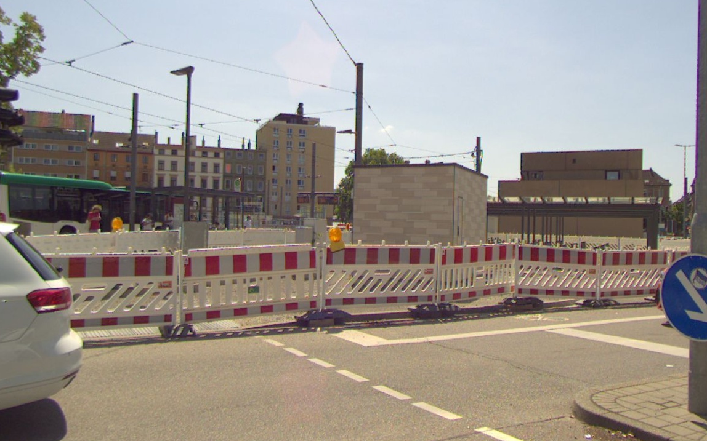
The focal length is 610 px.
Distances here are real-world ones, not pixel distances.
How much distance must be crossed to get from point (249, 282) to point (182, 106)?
165 inches

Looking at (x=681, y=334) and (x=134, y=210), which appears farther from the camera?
(x=134, y=210)

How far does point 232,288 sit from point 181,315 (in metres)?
4.50

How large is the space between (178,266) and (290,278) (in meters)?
8.02

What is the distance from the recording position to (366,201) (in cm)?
1587

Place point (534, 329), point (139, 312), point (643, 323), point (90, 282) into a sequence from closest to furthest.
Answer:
point (90, 282), point (139, 312), point (534, 329), point (643, 323)

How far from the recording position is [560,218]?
41290 millimetres

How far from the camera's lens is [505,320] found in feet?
31.1

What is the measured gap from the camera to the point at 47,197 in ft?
88.5

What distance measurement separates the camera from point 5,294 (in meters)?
3.73

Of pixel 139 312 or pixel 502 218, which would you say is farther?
pixel 502 218

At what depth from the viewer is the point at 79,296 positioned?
4021mm

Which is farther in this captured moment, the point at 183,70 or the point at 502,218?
the point at 502,218

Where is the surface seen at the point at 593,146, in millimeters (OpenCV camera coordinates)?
(19023, -5684, 49014)

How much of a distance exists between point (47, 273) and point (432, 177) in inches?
470

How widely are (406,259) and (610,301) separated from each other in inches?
191

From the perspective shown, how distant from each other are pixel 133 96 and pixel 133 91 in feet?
0.88

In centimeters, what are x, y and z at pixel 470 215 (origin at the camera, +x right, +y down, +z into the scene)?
(322, -14, 1700)

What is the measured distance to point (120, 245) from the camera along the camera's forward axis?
1233 cm

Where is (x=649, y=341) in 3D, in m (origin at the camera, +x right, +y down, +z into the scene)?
(3.75, 1.47, 7.89)

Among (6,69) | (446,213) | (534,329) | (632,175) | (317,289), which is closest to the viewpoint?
(534,329)

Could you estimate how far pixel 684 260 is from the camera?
449 centimetres

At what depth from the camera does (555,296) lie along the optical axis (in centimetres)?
1390
